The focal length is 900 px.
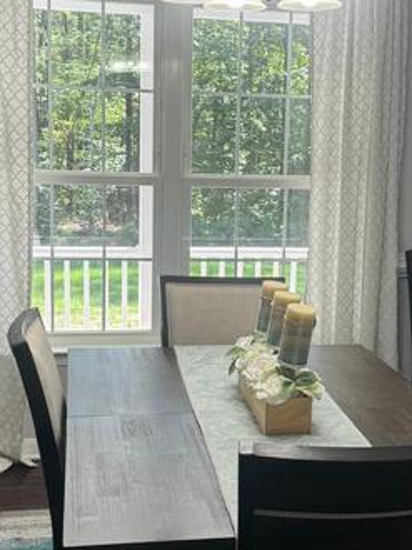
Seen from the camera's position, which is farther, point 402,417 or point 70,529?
point 402,417

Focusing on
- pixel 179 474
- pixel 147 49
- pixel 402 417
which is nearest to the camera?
pixel 179 474

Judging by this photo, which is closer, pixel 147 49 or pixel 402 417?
pixel 402 417

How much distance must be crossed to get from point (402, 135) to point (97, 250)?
153cm

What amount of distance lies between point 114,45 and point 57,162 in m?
0.59

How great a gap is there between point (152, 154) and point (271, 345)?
69.8 inches

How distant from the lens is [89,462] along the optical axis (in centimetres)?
212

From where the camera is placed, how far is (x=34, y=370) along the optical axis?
2212 millimetres

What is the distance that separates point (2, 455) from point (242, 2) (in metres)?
2.47

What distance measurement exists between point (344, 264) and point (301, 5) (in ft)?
6.02

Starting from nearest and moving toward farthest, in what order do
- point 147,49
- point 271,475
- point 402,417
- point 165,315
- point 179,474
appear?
point 271,475, point 179,474, point 402,417, point 165,315, point 147,49

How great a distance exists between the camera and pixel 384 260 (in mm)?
4214

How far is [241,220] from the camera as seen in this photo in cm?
428

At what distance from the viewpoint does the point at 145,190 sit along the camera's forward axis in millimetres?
4217

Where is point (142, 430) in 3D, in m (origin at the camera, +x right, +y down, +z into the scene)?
(-0.17, 0.41, 2.35)

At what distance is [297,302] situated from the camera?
101 inches

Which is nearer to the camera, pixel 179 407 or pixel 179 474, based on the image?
pixel 179 474

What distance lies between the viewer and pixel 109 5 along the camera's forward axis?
408cm

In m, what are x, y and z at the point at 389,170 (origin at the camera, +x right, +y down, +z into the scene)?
(0.86, -0.49, 4.17)

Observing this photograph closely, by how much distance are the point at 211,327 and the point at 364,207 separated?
1.17m

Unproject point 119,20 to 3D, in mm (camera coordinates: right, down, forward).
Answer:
(-390, -1147, 4090)

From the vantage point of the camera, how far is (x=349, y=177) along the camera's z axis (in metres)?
4.15

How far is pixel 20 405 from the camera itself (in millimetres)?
4043
